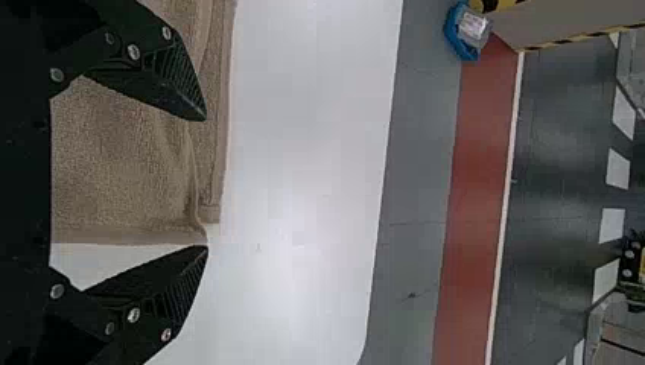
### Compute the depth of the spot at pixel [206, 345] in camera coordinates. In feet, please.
Approx. 0.9 feet.

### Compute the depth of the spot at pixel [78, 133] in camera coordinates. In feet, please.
Approx. 0.7 feet.

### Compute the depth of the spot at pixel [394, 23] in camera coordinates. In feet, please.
Approx. 1.3 feet.

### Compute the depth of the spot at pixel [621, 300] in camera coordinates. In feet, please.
Approx. 20.7 feet.

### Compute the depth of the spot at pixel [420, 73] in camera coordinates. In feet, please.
Approx. 5.8 feet.

